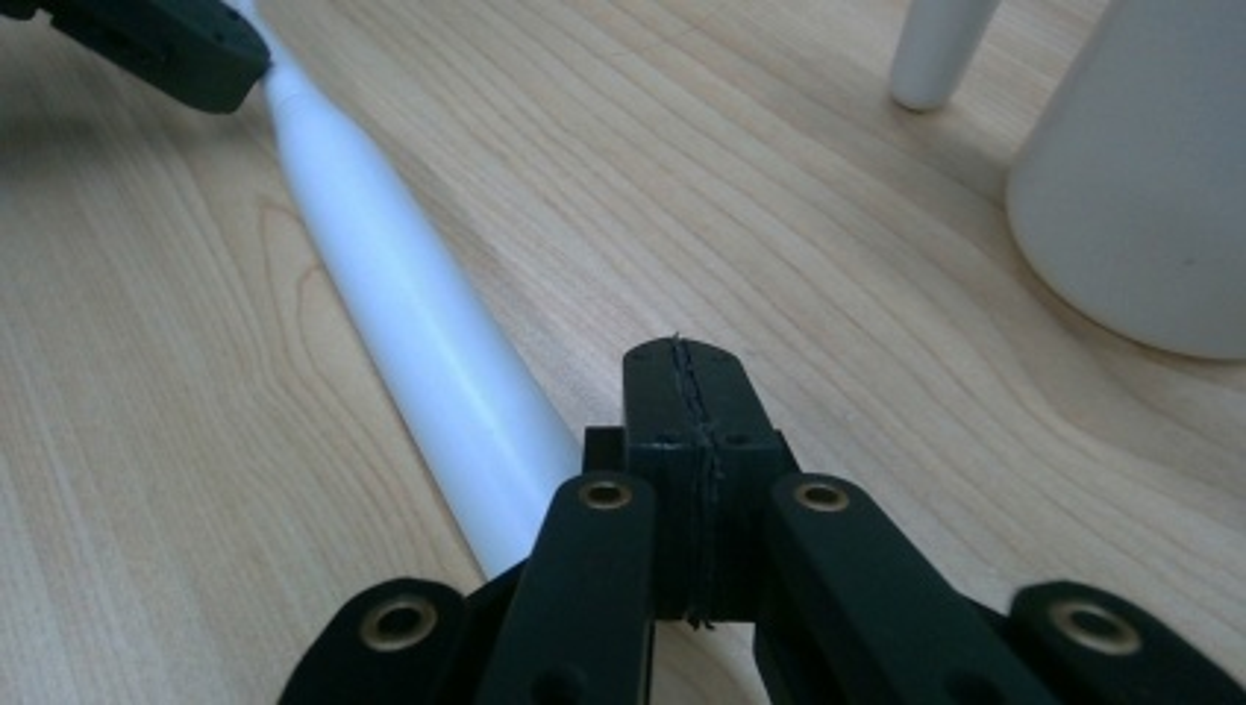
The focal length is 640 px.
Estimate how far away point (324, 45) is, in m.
0.202
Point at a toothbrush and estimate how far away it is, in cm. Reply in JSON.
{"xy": [492, 433], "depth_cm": 9.4}
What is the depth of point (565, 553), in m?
0.061
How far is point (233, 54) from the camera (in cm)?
16.0
